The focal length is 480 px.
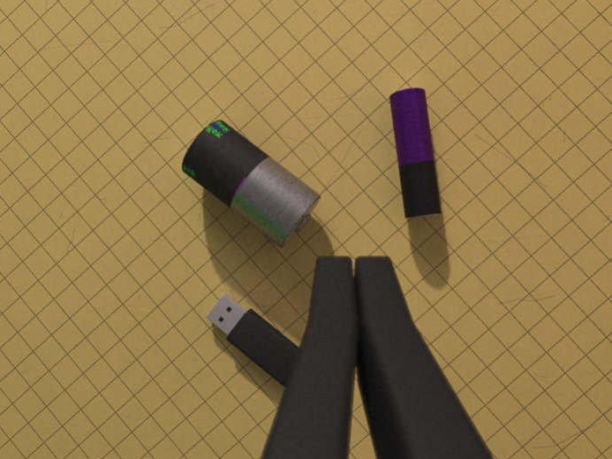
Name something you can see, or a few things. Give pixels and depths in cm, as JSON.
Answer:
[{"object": "battery", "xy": [415, 153], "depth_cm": 18.6}, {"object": "plug", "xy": [255, 338], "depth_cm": 19.5}]

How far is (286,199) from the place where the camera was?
0.582 feet

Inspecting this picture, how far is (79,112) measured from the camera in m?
0.210

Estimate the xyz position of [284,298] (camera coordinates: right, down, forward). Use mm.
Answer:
(-9, 29, 202)

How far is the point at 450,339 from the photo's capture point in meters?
0.197

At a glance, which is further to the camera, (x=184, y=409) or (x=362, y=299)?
(x=184, y=409)

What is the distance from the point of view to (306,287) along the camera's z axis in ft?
0.662

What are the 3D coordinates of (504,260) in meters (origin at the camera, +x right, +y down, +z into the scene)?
(0.081, 0.013, 0.197)

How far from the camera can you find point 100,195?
208 millimetres

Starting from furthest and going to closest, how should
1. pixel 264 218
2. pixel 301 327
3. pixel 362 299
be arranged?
pixel 301 327
pixel 264 218
pixel 362 299

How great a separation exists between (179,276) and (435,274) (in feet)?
0.353

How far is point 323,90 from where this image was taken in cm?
20.3

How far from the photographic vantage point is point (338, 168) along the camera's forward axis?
202 mm

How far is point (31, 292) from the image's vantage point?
209 mm

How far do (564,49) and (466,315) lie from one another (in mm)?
116

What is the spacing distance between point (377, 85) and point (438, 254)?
75 millimetres

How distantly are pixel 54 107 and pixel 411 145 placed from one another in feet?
0.508

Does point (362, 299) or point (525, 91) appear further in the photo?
point (525, 91)
